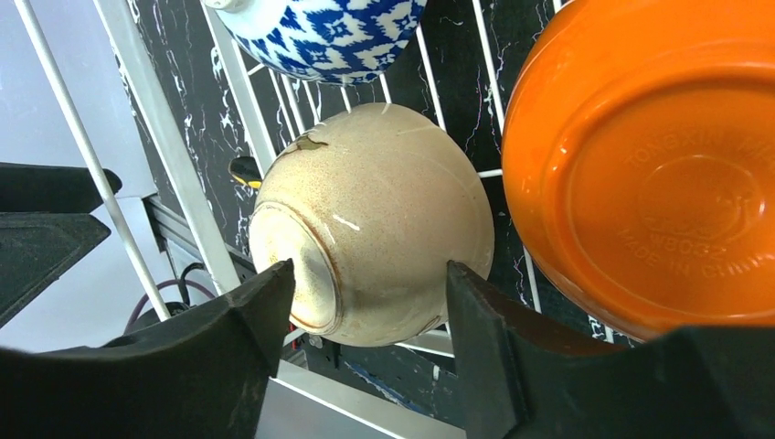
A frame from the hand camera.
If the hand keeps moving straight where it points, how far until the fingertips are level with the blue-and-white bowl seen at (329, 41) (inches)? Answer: 2.5 in or so.
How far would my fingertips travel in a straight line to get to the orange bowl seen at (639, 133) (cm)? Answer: Approximately 9.8 cm.
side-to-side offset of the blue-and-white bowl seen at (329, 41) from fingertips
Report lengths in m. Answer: Approximately 0.013 m left.
